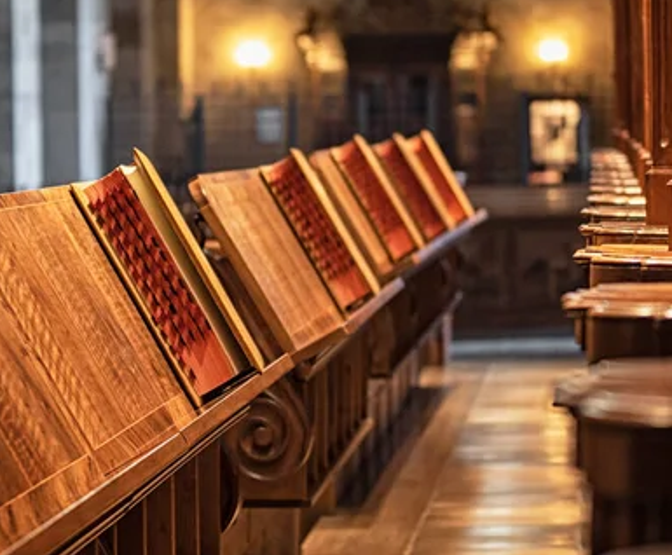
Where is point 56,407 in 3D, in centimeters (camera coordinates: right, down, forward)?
(-45, 21, 330)

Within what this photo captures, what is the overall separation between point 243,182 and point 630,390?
3993 millimetres

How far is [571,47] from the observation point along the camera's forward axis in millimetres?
26027

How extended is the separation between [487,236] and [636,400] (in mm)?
16766

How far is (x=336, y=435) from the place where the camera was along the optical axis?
7.52 meters

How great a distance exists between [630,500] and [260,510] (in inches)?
170

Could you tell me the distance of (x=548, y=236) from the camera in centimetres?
1912

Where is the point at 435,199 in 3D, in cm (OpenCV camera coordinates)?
(57, -45, 1192)

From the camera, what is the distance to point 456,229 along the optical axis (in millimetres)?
12287

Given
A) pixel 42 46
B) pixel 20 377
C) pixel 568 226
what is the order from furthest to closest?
pixel 42 46 → pixel 568 226 → pixel 20 377

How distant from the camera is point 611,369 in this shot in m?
2.59

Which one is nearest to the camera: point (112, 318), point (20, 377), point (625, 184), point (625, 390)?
point (625, 390)

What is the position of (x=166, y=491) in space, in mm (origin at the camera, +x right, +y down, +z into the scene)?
(-361, 455, 4409)

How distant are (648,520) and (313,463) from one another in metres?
4.53

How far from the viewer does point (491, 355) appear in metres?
15.0

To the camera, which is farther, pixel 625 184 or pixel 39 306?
pixel 625 184

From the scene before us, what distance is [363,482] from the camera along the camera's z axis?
8.89m

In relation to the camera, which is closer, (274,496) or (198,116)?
(274,496)

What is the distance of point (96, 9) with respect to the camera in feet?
77.3

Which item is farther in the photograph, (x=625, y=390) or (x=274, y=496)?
(x=274, y=496)

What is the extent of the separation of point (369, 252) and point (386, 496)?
107 centimetres

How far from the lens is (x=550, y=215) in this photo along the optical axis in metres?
19.2

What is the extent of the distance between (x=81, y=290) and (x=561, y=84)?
2258cm
